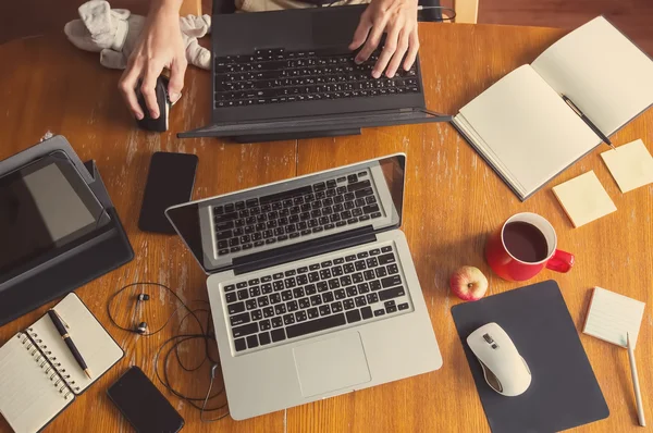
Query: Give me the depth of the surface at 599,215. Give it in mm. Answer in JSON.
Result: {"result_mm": 1186}
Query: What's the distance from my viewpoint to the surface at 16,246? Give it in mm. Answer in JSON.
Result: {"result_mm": 1065}
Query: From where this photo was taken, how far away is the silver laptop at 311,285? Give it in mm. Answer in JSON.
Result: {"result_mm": 1129}
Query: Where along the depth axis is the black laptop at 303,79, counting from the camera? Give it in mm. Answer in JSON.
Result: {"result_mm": 1222}
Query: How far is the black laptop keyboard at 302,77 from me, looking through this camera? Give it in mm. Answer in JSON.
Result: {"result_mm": 1223}
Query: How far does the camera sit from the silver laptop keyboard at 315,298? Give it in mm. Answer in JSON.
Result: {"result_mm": 1125}
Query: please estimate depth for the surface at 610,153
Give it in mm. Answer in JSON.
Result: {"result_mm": 1221}
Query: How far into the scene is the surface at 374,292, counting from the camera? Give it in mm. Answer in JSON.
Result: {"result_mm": 1127}
